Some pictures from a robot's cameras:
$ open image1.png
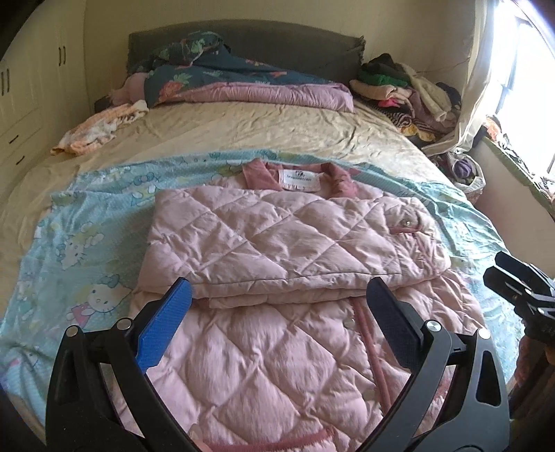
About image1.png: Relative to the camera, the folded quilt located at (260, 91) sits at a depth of 96.6 cm.
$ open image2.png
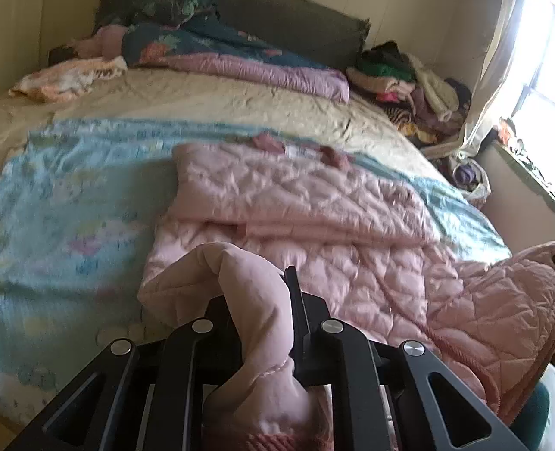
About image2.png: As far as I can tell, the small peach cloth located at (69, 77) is 61.6 cm from the camera.
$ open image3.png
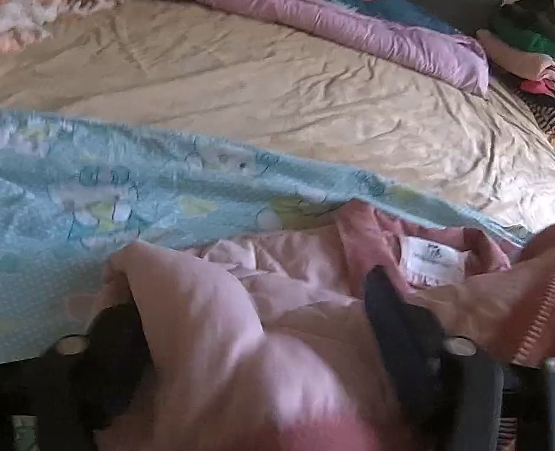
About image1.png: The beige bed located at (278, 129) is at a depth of 72.5 cm.
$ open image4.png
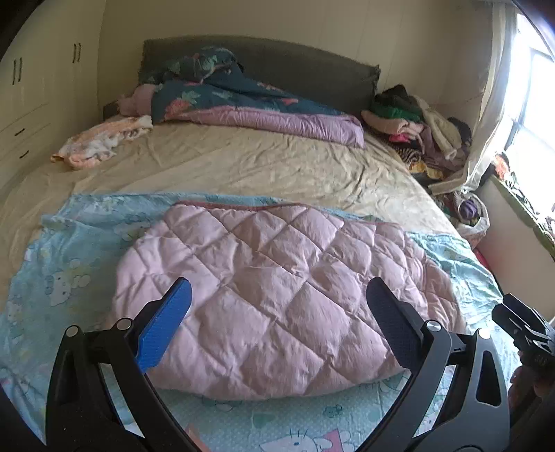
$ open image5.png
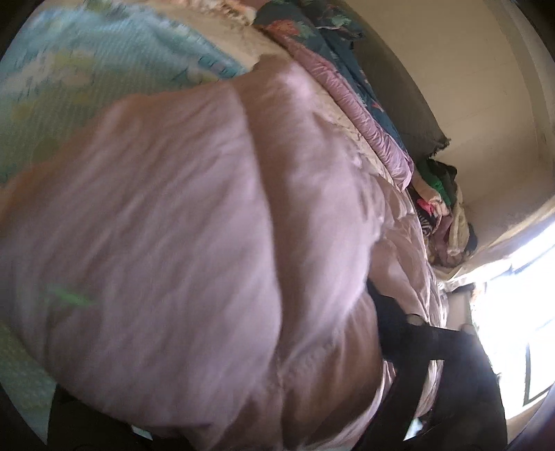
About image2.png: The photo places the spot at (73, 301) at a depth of 21.6 cm.
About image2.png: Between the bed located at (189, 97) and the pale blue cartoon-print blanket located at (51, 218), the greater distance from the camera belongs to the bed.
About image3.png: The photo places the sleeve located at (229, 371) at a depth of 8.6 cm.
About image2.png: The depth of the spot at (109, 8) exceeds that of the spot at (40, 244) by 86.5 cm.
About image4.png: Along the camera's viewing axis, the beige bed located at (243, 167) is 67.3 cm out.
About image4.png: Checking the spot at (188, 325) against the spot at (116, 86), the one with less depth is the spot at (188, 325).
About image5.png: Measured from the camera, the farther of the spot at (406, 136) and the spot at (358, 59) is the spot at (406, 136).
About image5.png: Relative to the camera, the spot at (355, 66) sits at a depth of 92.6 cm.
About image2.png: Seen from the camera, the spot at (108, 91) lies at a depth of 69.6 cm.
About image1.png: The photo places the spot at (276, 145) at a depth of 61.5 cm.
